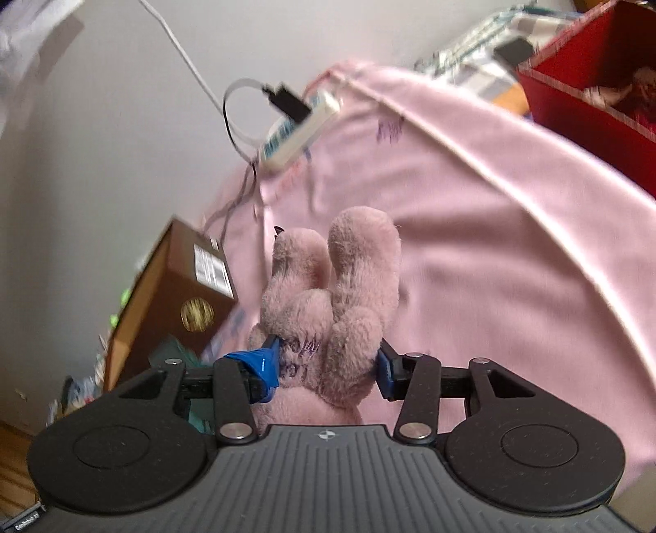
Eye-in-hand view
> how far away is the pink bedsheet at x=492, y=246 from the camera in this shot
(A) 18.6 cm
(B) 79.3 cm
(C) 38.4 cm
(A)
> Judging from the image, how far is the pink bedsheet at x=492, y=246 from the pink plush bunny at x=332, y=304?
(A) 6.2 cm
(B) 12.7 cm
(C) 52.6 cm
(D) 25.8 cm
(B)
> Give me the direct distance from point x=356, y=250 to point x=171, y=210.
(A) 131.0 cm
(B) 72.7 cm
(B)
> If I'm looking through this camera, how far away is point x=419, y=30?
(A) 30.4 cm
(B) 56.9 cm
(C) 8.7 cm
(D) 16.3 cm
(B)
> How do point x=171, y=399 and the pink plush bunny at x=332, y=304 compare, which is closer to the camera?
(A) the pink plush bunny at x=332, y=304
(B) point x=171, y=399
(B)
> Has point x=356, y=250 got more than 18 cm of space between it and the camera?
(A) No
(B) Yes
(A)
